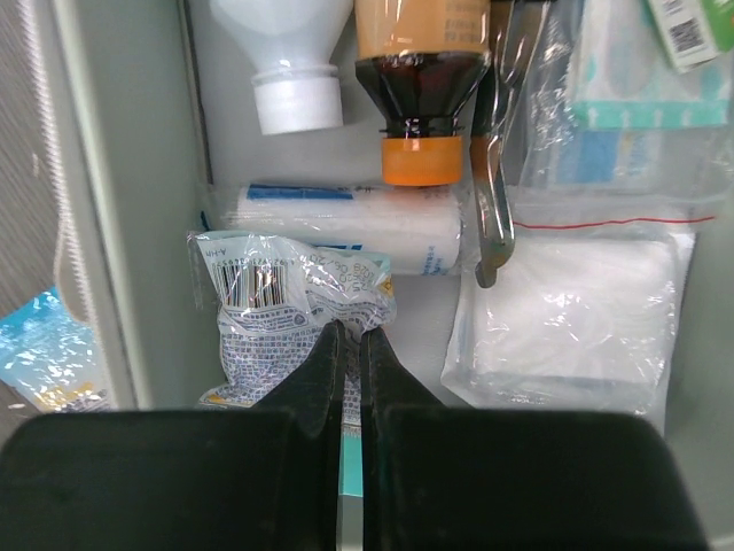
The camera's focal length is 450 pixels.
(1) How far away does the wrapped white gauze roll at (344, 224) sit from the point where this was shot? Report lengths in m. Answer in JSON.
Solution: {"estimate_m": 0.160}
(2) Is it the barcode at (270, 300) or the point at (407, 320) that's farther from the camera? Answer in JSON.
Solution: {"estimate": "point at (407, 320)"}
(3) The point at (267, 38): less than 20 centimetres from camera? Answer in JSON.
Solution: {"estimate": true}
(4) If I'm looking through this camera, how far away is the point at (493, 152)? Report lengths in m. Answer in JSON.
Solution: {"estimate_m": 0.164}
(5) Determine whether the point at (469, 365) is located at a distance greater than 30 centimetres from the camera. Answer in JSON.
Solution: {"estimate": false}
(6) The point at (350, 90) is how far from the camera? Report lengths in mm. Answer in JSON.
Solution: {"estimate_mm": 169}
